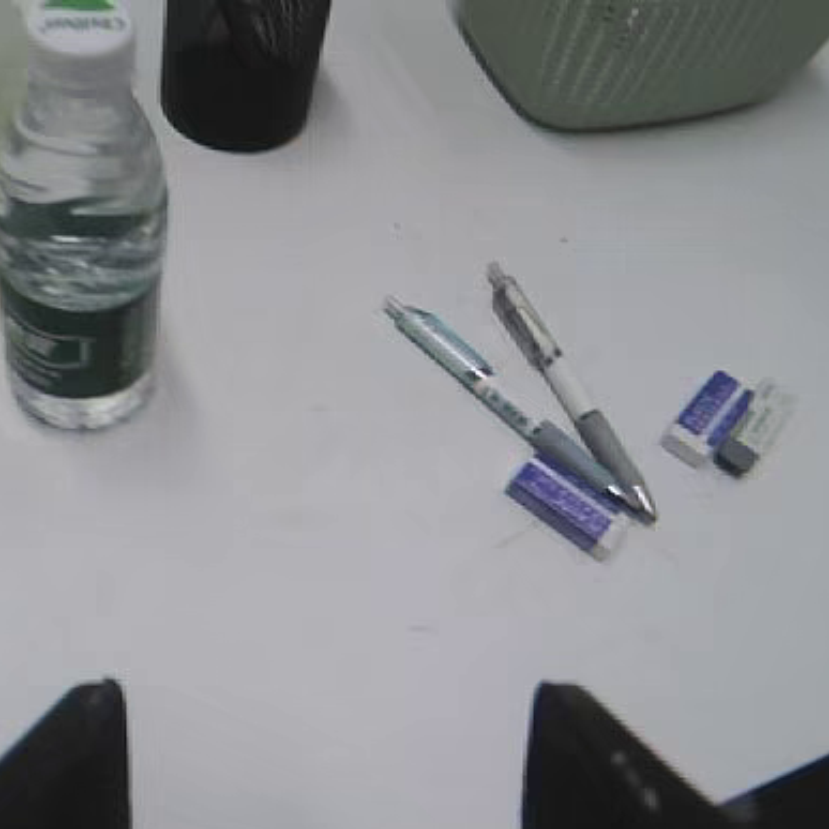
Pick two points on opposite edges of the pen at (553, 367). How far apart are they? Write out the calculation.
Physical span: about 14.2 cm
Edges: (489, 273), (657, 519)
Apparent span = sqrt((657 - 489)^2 + (519 - 273)^2) = 298 px
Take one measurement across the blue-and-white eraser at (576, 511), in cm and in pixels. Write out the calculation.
Physical span: about 4.9 cm
Edges: (521, 471), (620, 543)
Apparent span = sqrt((620 - 521)^2 + (543 - 471)^2) = 122 px
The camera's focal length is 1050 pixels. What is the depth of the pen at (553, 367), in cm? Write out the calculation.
Depth = focal length * physical span / apparent span = 1050 * 14.2 / 298 = 50.0 cm
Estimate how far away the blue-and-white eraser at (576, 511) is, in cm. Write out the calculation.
Depth = focal length * physical span / apparent span = 1050 * 4.9 / 122 = 42.2 cm
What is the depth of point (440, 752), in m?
0.378
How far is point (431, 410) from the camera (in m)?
0.460
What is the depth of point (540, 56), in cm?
54.1
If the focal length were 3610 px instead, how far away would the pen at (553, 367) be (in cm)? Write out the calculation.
Depth = focal length * physical span / apparent span = 3610 * 14.2 / 298 = 172.0 cm
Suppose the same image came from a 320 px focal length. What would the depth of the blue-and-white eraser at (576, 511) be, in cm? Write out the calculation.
Depth = focal length * physical span / apparent span = 320 * 4.9 / 122 = 12.9 cm
